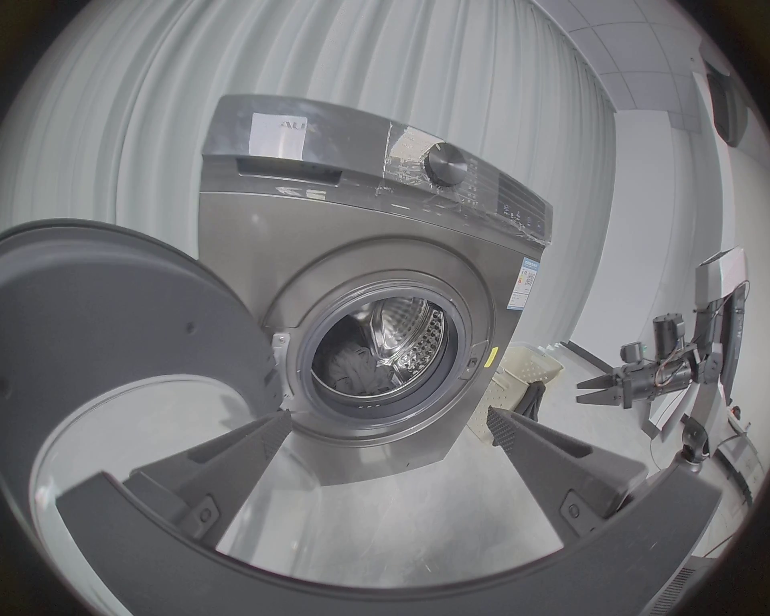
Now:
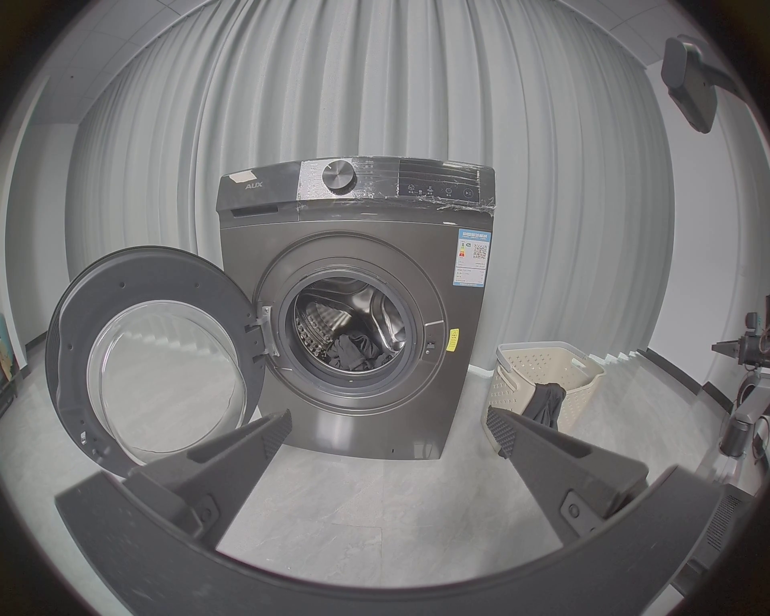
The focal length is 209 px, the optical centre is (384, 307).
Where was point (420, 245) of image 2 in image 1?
[495, 268]
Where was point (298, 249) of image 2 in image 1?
[356, 251]
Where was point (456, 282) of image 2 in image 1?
[509, 305]
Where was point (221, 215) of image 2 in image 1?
[209, 167]
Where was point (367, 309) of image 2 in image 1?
[363, 317]
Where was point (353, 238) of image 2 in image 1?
[437, 249]
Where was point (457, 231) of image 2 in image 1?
[522, 259]
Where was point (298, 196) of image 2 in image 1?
[385, 172]
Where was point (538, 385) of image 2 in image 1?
[530, 384]
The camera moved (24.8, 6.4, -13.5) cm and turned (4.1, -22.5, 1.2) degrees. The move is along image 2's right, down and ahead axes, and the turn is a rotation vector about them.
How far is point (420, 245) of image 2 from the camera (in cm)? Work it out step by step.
In image 1: (495, 268)
Lens distortion: too large to triangulate
Depth by eye ≈ 38.2 cm
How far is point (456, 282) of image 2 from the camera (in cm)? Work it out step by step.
In image 1: (509, 305)
Lens distortion: too large to triangulate
Depth by eye ≈ 40.0 cm
